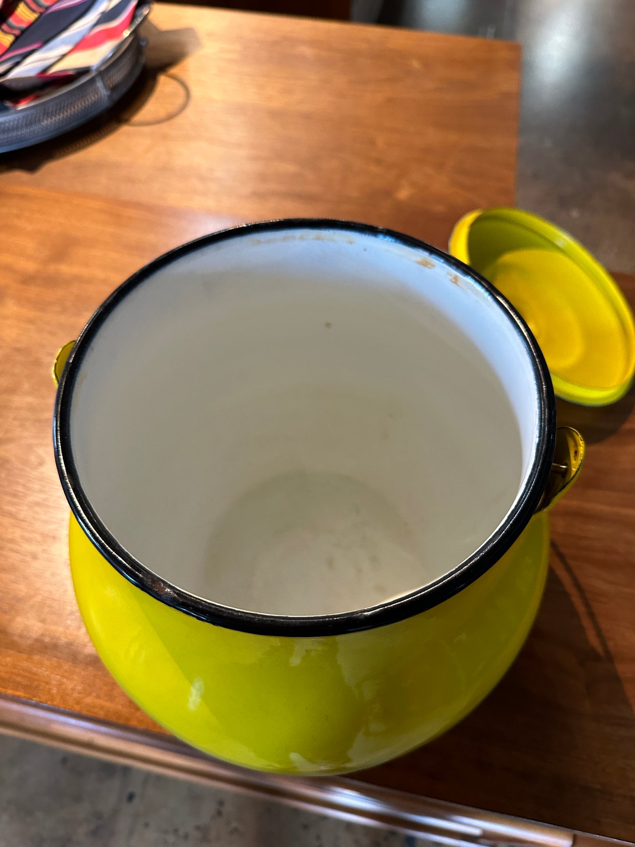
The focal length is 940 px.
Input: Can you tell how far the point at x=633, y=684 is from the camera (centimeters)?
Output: The point at x=633, y=684 lies at roughly 44.6 centimeters from the camera.
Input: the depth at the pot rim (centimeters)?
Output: The camera sees the pot rim at a depth of 30.8 centimeters.
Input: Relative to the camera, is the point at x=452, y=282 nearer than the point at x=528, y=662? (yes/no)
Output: yes
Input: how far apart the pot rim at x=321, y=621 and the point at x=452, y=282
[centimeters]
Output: The 3D distance between the pot rim at x=321, y=621 and the point at x=452, y=282 comes to 15.8 centimeters.
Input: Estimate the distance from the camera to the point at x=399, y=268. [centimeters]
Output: The scene depth at the point at x=399, y=268 is 41.0 centimeters.
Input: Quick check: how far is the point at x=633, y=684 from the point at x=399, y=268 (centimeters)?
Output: The distance of the point at x=633, y=684 from the point at x=399, y=268 is about 22.5 centimeters.
